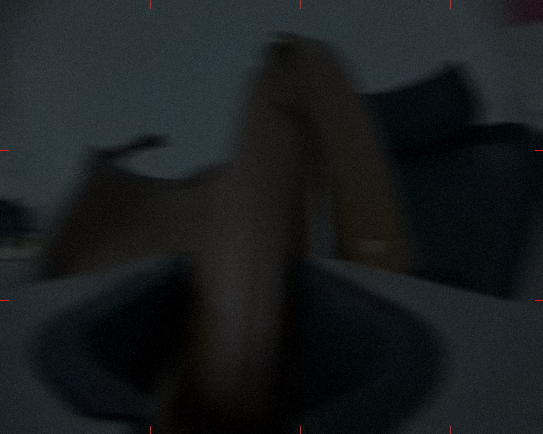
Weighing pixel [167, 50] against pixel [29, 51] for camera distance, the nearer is pixel [167, 50].
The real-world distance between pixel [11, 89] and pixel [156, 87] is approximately 254.3 cm.
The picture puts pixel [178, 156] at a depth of 104.1 cm.
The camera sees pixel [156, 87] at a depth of 91.2 cm.
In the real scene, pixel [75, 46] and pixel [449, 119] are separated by 171.7 cm, point to point.
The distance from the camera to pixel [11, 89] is 182.9 cm.
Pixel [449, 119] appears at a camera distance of 42.8 cm.
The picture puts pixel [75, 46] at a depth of 103.8 cm.
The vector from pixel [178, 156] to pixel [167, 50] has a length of 43.5 cm.
